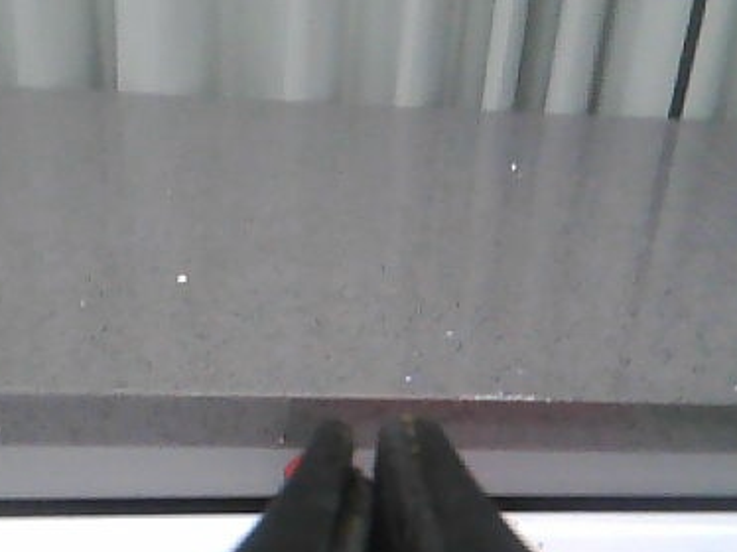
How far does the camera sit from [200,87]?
1.082m

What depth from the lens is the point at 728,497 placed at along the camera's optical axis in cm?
66.0

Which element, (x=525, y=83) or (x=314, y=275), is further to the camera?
(x=525, y=83)

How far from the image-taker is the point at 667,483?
2.128ft

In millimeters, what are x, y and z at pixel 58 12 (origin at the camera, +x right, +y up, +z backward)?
(-330, 280, -1037)

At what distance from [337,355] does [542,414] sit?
13.6 centimetres

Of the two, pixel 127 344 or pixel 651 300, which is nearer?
pixel 127 344

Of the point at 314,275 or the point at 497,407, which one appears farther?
the point at 314,275

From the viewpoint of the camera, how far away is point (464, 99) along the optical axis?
3.611ft

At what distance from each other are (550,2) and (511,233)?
1.200 ft

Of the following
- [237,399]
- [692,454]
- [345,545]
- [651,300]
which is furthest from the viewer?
[651,300]

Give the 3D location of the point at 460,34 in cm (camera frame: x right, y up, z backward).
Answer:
(10.1, 26.6, -106.4)

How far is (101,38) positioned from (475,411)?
0.697 metres

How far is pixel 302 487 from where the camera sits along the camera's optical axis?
10.2 centimetres

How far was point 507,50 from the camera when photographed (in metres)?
1.049

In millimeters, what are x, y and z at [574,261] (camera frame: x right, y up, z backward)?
(166, 12, -778)

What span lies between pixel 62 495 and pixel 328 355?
191mm

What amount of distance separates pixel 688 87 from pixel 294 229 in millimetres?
560

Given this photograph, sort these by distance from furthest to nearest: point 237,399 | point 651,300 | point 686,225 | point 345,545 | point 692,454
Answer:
point 686,225, point 651,300, point 692,454, point 237,399, point 345,545

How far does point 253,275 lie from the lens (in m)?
0.722

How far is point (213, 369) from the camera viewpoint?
1.988 feet

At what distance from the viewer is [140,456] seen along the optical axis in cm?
60.8

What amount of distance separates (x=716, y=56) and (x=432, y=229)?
0.483m
